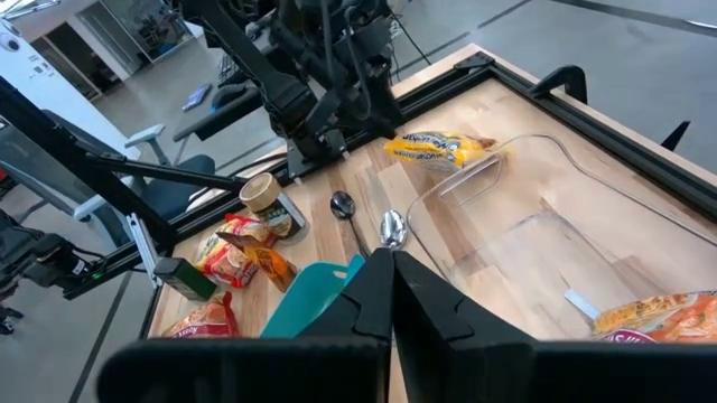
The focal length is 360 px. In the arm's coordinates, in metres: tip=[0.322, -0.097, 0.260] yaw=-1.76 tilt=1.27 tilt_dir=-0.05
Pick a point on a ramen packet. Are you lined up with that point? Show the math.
Ramen packet: at (441, 150)
Spot straight below the gripper: below the picture
Error right in the picture ≈ 0.019 m
Error up in the picture ≈ 0.337 m
Picture right, in the arm's axes = (cos(yaw), sin(yaw)) = (cos(-1.76), sin(-1.76)) = (-0.188, -0.982)
Picture up, in the arm's axes = (-sin(yaw), cos(yaw)) = (0.982, -0.188)
Move = error right × picture right + error up × picture up = 0.019 × (-0.188, -0.982) + 0.337 × (0.982, -0.188) = (0.327, -0.082) m
Goal = tip + move = (0.322, -0.097) + (0.327, -0.082) = (0.649, -0.179) m
Distance to move = √(0.327² + (-0.082)²) = 0.337 m
Lined up (within 0.02 m)? 0.337 ≥ 0.02, so no
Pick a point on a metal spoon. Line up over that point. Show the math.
Metal spoon: at (394, 230)
Spot straight below the gripper: below the picture
Error right in the picture ≈ -0.073 m
Error up in the picture ≈ 0.285 m
Picture right, in the arm's axes = (cos(yaw), sin(yaw)) = (cos(-1.76), sin(-1.76)) = (-0.188, -0.982)
Picture up, in the arm's axes = (-sin(yaw), cos(yaw)) = (0.982, -0.188)
Move = error right × picture right + error up × picture up = -0.073 × (-0.188, -0.982) + 0.285 × (0.982, -0.188) = (0.294, 0.018) m
Goal = tip + move = (0.322, -0.097) + (0.294, 0.018) = (0.616, -0.079) m
Distance to move = √(0.294² + 0.018²) = 0.295 m
Lined up to begin with (within 0.02 m)? 0.295 ≥ 0.02, so no
